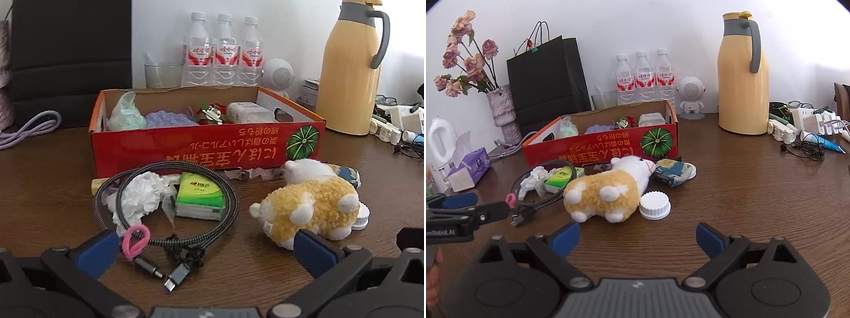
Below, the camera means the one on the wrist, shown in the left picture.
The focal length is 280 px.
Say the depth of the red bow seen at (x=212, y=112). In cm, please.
49.7

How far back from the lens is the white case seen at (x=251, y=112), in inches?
18.9

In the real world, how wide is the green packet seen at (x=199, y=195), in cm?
5.0

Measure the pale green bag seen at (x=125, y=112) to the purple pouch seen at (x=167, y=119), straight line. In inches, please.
3.9

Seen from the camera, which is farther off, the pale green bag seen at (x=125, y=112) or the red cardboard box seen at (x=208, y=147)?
pale green bag

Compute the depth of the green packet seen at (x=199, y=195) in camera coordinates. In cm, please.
28.3

